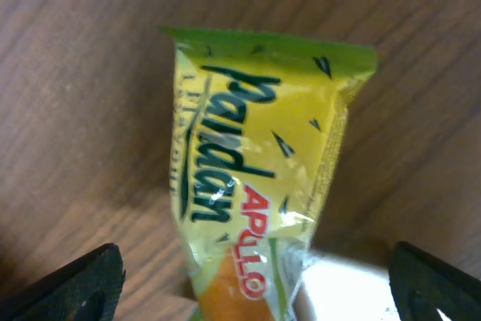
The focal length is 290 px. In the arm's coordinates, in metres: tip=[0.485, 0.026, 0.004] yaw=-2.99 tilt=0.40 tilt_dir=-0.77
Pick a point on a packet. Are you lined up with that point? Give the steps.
Packet: at (267, 86)
Spot straight below the gripper: (251, 265)
Error right in the image ≈ 0.008 m
Error up in the image ≈ 0.055 m
Image right, in the arm's axes = (cos(yaw), sin(yaw)) = (cos(-2.99), sin(-2.99)) = (-0.989, -0.151)
Image up, in the arm's axes = (-sin(yaw), cos(yaw)) = (0.151, -0.989)
Move = error right · image right + error up · image up = 0.008 · (-0.989, -0.151) + 0.055 · (0.151, -0.989) = (0.000, -0.056) m
Goal = tip + move = (0.485, 0.026) + (0.000, -0.056) = (0.485, -0.030) m
Length of the move = √(0.000² + (-0.056)²) = 0.056 m
Lined up (within 0.02 m)? 0.056 ≥ 0.02, so no
